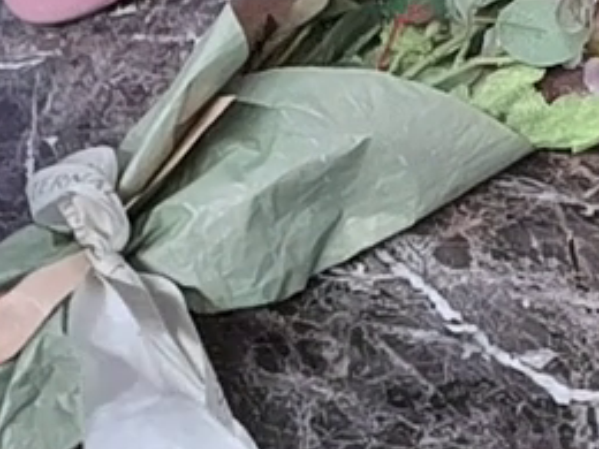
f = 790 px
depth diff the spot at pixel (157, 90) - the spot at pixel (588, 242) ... 13.8 cm
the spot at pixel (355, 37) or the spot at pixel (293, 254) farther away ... the spot at pixel (355, 37)
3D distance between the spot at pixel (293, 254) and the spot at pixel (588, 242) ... 11.9 cm
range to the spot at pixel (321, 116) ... 30.2 cm
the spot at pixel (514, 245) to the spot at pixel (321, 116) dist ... 9.3 cm
